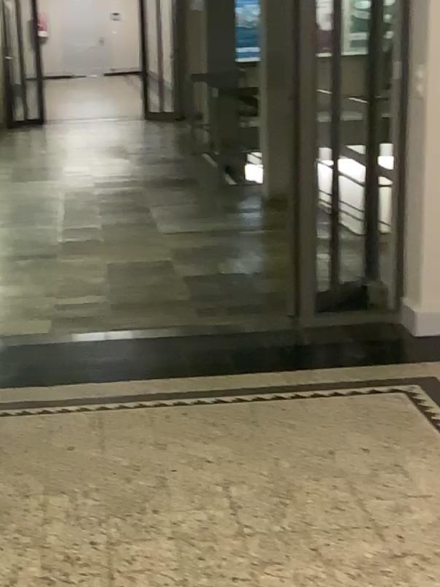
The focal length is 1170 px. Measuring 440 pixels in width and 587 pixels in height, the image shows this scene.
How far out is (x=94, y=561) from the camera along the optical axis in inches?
130

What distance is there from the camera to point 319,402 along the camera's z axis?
4655 millimetres

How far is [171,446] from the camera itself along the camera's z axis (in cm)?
421

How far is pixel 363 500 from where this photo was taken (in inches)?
146

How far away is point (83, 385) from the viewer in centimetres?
487
